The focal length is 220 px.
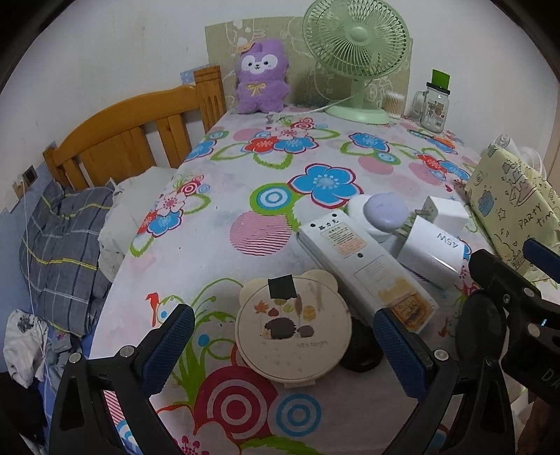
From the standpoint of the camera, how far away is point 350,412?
0.096m

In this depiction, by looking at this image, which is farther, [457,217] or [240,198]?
[240,198]

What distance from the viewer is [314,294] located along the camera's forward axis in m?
0.139

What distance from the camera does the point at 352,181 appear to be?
0.801 feet

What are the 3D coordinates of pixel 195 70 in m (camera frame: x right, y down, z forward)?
(-0.237, -0.472, 0.404)

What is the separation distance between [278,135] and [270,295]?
310 mm

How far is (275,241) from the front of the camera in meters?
0.187

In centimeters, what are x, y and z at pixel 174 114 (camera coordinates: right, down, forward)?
(-32.6, -39.3, 50.0)

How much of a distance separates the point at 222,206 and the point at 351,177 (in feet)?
0.524

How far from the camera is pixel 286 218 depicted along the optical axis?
206 millimetres

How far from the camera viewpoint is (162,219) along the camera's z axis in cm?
21.4

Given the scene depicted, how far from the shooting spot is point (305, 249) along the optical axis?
0.180 m

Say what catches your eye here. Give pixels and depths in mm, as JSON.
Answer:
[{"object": "wooden headboard", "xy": [133, 133], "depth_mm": 525}, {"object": "round cream compact", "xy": [294, 336], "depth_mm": 122}, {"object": "long white remote", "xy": [364, 270], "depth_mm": 141}]

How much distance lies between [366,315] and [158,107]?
0.720m

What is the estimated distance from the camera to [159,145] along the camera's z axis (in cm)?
59.3

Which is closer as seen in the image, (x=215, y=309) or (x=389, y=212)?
(x=215, y=309)

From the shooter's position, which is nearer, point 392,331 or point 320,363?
point 392,331
